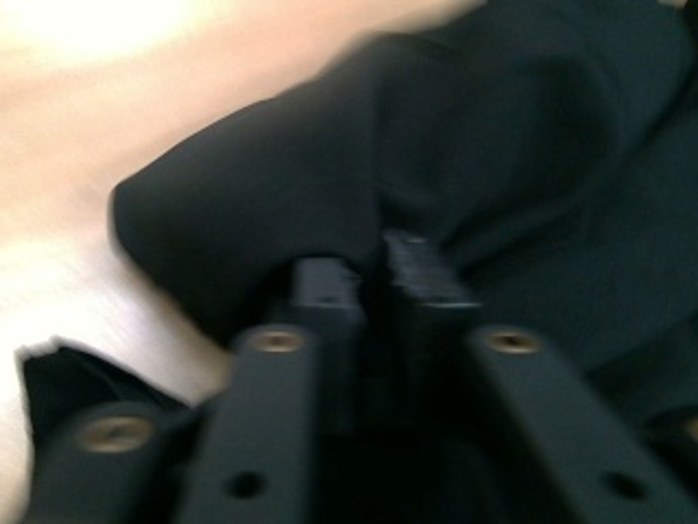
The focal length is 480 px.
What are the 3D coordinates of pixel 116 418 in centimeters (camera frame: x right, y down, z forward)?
(-3.1, 2.1, 6.1)

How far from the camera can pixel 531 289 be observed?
147 mm

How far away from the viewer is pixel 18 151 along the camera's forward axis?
13.2 centimetres

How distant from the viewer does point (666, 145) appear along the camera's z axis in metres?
0.18

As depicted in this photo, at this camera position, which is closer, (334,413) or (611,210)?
(334,413)

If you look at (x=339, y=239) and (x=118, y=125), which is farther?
(x=118, y=125)

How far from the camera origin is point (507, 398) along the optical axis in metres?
0.06

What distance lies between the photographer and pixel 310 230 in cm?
10.1

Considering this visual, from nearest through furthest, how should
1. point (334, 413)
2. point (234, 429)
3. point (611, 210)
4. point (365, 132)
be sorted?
point (234, 429) → point (334, 413) → point (365, 132) → point (611, 210)

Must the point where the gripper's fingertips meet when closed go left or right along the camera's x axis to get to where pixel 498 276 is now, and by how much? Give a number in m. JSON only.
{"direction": "right", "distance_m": 0.043}

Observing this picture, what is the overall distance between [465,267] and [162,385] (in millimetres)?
93

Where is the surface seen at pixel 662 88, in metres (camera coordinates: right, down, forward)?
(0.120, -0.067, 0.189)

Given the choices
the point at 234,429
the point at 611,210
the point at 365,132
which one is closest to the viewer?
the point at 234,429

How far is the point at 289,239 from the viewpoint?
0.10 metres

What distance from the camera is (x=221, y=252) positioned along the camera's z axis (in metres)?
0.10

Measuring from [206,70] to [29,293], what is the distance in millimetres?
94

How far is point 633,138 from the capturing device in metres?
0.18

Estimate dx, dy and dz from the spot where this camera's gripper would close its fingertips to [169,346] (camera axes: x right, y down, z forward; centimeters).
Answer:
(-5.2, 2.1, 1.6)

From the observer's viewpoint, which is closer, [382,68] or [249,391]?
[249,391]

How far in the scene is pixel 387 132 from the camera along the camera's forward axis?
0.448 ft

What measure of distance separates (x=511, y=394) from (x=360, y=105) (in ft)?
0.30

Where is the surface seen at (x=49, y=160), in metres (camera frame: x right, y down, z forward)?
(-0.089, -0.030, 0.134)

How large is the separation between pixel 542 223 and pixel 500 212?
0.052 ft

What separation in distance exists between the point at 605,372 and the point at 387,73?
11.7 cm

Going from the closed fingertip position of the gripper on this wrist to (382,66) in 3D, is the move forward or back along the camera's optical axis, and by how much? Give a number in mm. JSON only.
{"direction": "forward", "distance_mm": 37}

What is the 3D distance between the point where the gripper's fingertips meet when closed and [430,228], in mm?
29
